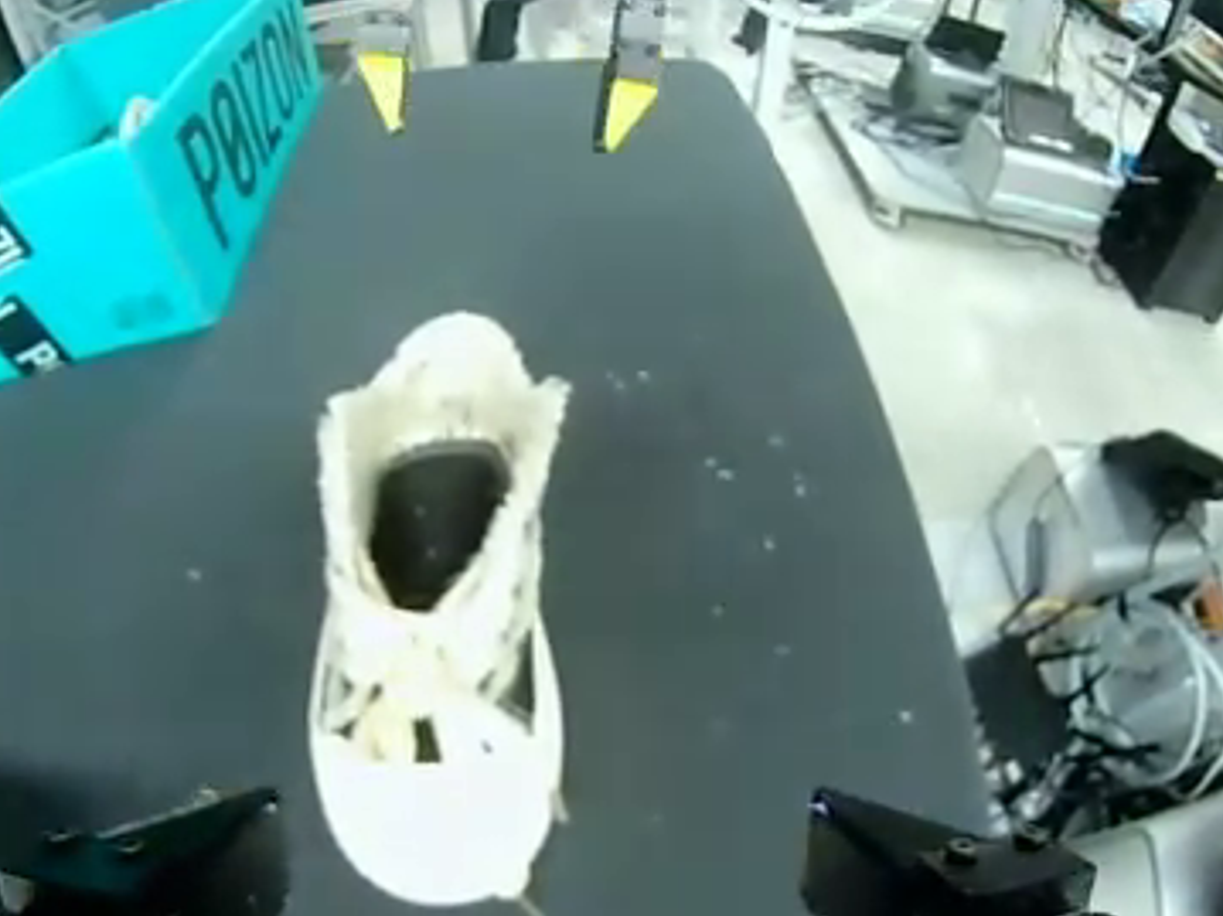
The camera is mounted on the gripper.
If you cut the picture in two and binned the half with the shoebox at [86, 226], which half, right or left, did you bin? left
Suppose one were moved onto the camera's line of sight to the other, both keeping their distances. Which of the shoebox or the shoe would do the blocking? the shoe
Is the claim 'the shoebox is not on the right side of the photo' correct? yes
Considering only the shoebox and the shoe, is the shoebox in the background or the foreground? the background
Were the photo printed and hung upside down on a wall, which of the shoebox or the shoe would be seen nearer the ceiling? the shoe
